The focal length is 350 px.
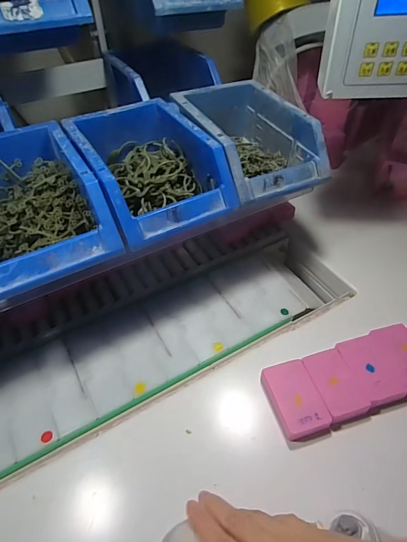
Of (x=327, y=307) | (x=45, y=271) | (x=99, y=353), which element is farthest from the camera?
(x=327, y=307)

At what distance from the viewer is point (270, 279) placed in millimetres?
459

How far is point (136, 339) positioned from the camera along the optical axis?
40.3cm

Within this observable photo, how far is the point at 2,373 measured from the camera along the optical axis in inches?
15.15

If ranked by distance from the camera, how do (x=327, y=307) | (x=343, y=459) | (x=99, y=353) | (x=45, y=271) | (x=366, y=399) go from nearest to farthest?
1. (x=45, y=271)
2. (x=366, y=399)
3. (x=99, y=353)
4. (x=327, y=307)
5. (x=343, y=459)

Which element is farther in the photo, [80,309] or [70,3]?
[80,309]

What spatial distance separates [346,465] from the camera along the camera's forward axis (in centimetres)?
63.8

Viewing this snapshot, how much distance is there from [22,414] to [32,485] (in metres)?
0.280

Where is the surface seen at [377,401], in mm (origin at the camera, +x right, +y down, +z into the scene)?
(171, 128, 336)

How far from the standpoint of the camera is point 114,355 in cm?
38.9

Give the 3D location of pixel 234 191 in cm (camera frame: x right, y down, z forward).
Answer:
(3.2, -8.1, 35.5)

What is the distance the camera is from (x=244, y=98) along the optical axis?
468 millimetres

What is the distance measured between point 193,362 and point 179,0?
16.37 inches

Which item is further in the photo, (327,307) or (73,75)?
(73,75)

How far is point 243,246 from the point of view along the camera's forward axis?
1.694ft

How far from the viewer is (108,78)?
22.20 inches

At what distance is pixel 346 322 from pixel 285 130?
0.418m

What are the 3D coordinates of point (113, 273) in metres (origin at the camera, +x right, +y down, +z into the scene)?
(-0.125, 0.005, 0.491)

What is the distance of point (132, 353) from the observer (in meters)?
0.389

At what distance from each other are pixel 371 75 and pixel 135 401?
1.351 ft

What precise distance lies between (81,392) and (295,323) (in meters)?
0.254

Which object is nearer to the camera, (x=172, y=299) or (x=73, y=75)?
(x=172, y=299)

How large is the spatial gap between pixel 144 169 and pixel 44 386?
0.252 m
